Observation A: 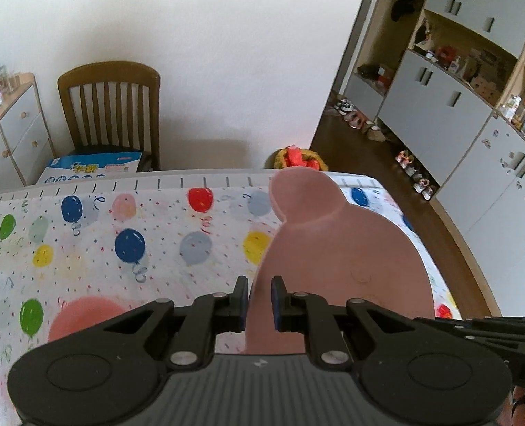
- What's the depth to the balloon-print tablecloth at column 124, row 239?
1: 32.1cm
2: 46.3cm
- 1
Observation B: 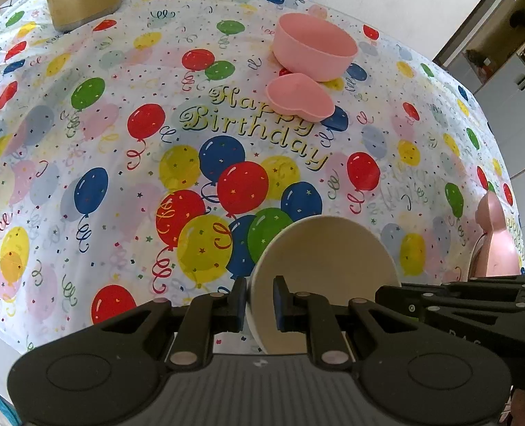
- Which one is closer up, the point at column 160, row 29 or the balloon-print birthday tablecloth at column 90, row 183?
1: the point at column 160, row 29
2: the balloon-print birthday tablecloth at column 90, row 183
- 2
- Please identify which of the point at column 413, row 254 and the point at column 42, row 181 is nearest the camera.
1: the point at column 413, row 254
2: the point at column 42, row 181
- 2
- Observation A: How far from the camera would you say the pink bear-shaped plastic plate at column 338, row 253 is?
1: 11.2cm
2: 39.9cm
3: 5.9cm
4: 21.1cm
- 4
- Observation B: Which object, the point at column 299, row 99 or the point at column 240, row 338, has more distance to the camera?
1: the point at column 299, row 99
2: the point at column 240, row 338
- 1
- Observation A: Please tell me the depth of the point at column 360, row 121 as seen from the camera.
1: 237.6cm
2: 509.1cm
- 1
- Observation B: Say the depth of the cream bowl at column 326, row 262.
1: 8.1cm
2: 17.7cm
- 2
